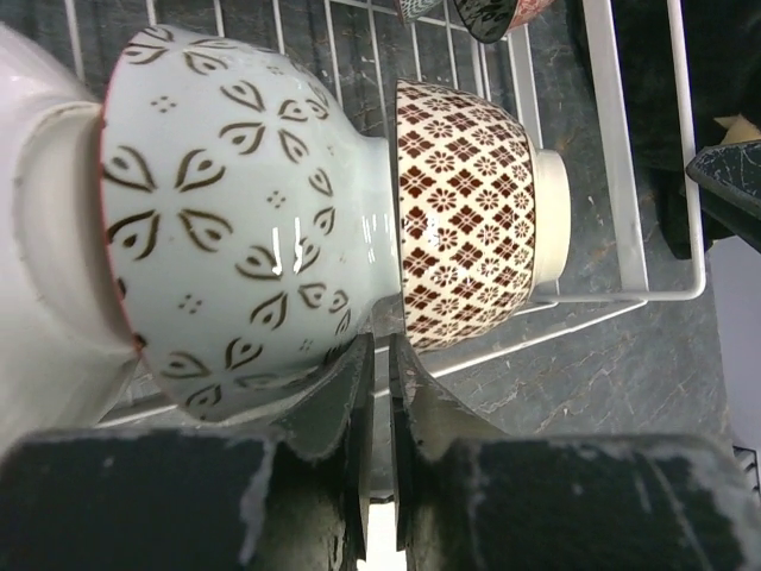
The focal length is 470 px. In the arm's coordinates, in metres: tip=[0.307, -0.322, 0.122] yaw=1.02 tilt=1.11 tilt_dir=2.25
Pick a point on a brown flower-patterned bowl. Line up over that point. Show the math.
Brown flower-patterned bowl: pixel (484, 199)
Where the gripper would land: (263, 344)
Gap right in the image ≈ 0.023 m
Gap up in the image ≈ 0.046 m
Image right, in the arm's axes = (cos(yaw), sin(yaw)) = (cos(1.02), sin(1.02)) = (0.523, 0.852)
Image up, in the arm's axes = (-sin(yaw), cos(yaw)) = (-0.852, 0.523)
Move = gap right × image right + gap up × image up = 0.023 × (0.523, 0.852) + 0.046 × (-0.852, 0.523) = (-0.027, 0.044) m
Goal = tip + move = (0.307, -0.322) + (-0.027, 0.044) = (0.280, -0.278) m
Distance to move = √((-0.027)² + 0.044²) = 0.052 m
Lined up before the move (within 0.02 m)? 0.052 ≥ 0.02, so no
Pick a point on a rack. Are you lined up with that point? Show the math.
Rack: pixel (635, 292)
Where the gripper would land: (263, 344)
Gap right in the image ≈ 0.160 m
Gap up in the image ≈ 0.026 m
Image right, in the arm's axes = (cos(yaw), sin(yaw)) = (cos(1.02), sin(1.02)) = (0.523, 0.852)
Image up, in the arm's axes = (-sin(yaw), cos(yaw)) = (-0.852, 0.523)
Move = gap right × image right + gap up × image up = 0.160 × (0.523, 0.852) + 0.026 × (-0.852, 0.523) = (0.062, 0.150) m
Goal = tip + move = (0.307, -0.322) + (0.062, 0.150) = (0.369, -0.172) m
Distance to move = √(0.062² + 0.150²) = 0.162 m
Lined up (within 0.02 m)? 0.162 ≥ 0.02, so no
